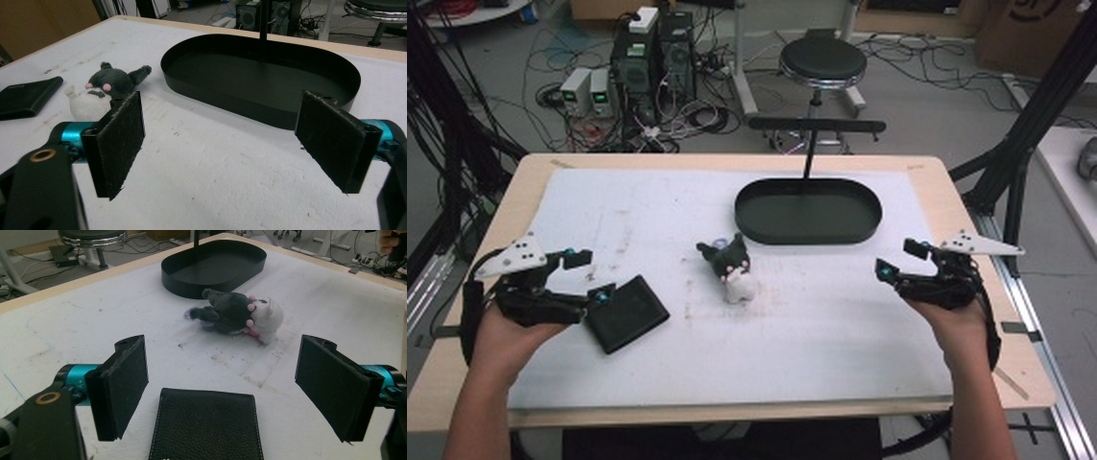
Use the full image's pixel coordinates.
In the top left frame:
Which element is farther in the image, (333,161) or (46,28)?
(46,28)

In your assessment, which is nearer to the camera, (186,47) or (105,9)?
(186,47)

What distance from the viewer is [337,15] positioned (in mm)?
1866

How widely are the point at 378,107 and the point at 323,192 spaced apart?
0.150 metres

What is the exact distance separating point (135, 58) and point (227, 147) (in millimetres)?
311

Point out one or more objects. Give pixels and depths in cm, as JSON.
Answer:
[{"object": "plush", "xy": [106, 89], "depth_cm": 28.1}, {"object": "tray", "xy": [261, 79], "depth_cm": 31.9}]

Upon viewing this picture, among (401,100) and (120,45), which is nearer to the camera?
(401,100)

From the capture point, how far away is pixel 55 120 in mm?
324

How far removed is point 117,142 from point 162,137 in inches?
7.47

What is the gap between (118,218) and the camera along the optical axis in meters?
0.197

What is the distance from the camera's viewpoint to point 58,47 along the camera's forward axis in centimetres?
56.2

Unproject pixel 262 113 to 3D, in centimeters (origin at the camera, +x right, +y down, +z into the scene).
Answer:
(7.1, -0.1, 24.9)

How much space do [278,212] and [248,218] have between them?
0.027m

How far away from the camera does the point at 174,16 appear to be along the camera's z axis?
2475 millimetres

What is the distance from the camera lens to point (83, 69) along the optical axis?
1.445ft

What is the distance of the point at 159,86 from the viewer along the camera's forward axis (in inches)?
13.73

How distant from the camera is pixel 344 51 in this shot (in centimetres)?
37.5

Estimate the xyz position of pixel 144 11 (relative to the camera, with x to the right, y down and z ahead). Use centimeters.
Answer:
(-41.3, -72.4, 146.1)
